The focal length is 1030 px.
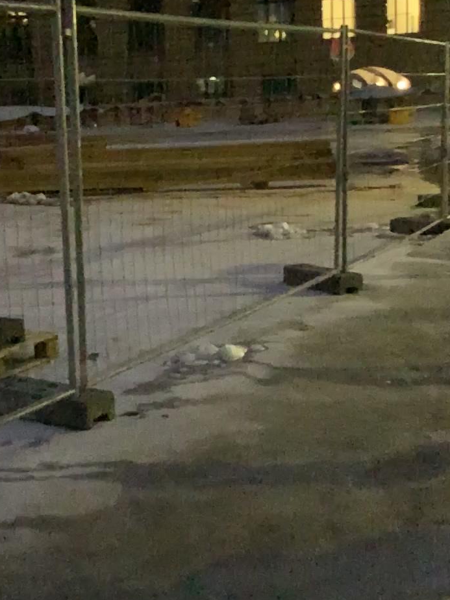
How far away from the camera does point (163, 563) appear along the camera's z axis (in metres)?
3.47

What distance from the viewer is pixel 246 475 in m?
4.23

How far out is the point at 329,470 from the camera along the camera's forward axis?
4273 mm

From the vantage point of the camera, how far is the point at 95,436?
464 centimetres

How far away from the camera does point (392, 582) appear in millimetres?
3327

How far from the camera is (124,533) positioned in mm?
3695
